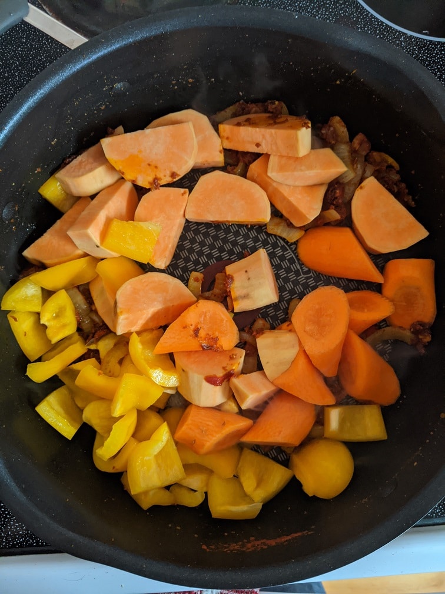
narrower than 0.02 metres, the carrot chunk at <322, 326>?
nope

What would you say the width of the yellow bell pepper piece at <154, 462> is? Answer in metres. Leave out the unit.
0.034

How wide is the yellow vegetable at <322, 467> where the fingers would close on it? Answer in metres. Leave out the unit.
0.036

longest dimension the carrot chunk at <322, 326>
Answer in metres. Leave out the unit.
0.055

the depth at the carrot chunk at <322, 326>? Answer in metres. Leave out the unit.
0.416

how far apart the yellow vegetable at <322, 467> and the carrot chunk at <322, 326>
Answer in metres. Leave out the unit.
0.086

